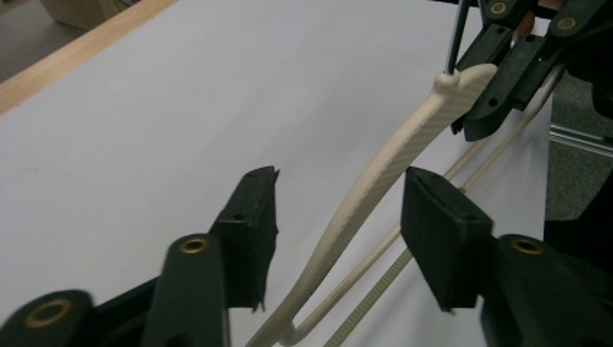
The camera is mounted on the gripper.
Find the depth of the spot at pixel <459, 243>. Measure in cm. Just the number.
7.1

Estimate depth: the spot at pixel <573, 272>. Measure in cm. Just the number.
6.3

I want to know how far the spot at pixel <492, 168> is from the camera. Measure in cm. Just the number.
26.2

